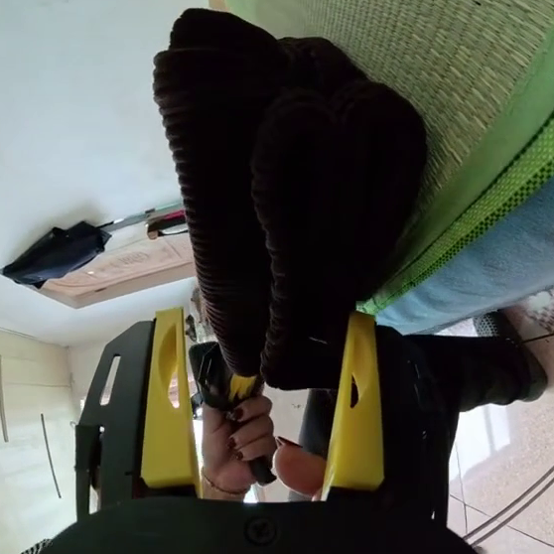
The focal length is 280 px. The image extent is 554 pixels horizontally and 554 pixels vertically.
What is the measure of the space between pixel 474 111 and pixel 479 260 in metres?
0.123

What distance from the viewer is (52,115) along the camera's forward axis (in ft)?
3.831

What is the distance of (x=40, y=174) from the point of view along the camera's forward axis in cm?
149.2

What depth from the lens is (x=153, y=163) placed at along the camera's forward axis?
1853 millimetres

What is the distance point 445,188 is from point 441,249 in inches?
2.19

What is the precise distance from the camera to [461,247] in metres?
0.203

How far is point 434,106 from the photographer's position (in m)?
0.181

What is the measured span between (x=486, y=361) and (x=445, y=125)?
0.941 meters

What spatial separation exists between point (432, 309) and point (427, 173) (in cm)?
20.3

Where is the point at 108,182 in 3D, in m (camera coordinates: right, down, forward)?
(-1.245, -0.751, 1.849)

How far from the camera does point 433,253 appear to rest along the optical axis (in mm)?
236

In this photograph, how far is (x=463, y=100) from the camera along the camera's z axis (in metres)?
0.150

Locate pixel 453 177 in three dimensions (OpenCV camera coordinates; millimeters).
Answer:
(131, -78, 183)

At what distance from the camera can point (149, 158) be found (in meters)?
1.799

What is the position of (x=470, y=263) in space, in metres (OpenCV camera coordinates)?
(0.171, -0.017, 0.217)

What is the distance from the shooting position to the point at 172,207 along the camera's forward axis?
237.6 cm
